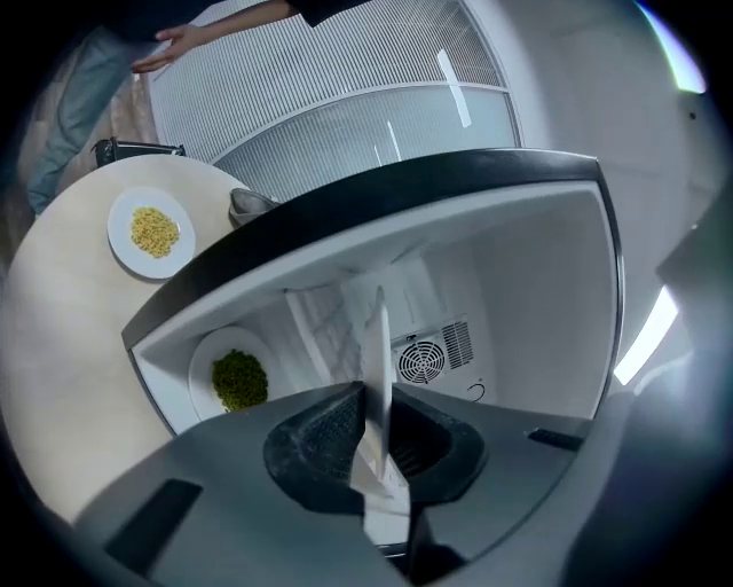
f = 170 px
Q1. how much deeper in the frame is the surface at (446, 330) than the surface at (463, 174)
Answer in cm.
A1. That's about 21.1 cm.

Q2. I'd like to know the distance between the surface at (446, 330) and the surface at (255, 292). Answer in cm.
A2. Best guess: 27.1 cm.

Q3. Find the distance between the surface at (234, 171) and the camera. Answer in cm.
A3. Its depth is about 72.7 cm.

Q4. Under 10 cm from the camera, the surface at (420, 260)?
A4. No

